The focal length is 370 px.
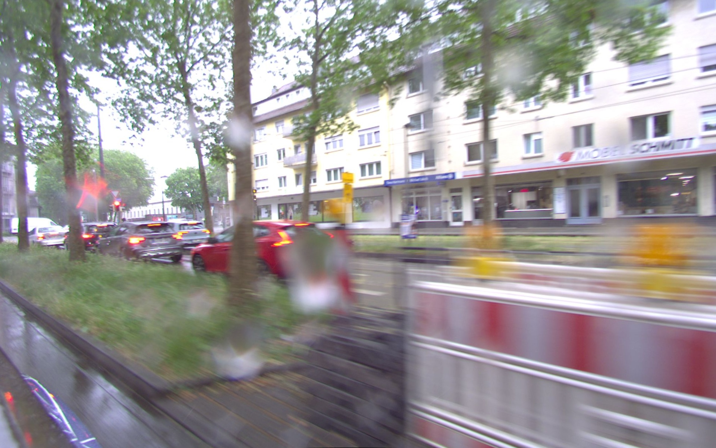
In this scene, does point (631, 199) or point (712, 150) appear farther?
point (631, 199)

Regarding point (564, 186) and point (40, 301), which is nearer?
point (40, 301)

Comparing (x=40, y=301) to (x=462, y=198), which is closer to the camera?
(x=40, y=301)

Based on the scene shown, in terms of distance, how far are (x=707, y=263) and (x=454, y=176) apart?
17.9 metres

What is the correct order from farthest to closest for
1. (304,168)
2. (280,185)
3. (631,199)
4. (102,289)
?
1. (280,185)
2. (304,168)
3. (631,199)
4. (102,289)

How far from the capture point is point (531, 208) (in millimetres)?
24333

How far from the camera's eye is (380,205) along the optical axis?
29261mm

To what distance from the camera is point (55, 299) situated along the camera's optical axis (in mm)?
6010

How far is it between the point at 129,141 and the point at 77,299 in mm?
17818

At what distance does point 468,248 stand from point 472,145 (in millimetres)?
15956

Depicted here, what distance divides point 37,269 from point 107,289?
582cm

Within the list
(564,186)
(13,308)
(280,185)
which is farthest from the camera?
(280,185)

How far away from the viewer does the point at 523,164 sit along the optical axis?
22.9 metres

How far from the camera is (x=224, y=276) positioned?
8455 mm

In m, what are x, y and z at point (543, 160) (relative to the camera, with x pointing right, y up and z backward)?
(11.37, 3.57, -22.13)

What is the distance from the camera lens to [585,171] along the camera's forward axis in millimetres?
20757

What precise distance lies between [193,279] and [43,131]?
24.4m

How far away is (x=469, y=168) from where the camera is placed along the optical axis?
989 inches

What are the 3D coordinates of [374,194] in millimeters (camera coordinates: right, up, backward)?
(1770, 2228, -30454)

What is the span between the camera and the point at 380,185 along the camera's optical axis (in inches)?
1179

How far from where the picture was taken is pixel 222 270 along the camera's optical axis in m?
8.57

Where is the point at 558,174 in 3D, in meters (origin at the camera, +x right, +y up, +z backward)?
(11.96, 2.74, -21.65)

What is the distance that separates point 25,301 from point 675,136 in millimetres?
25387
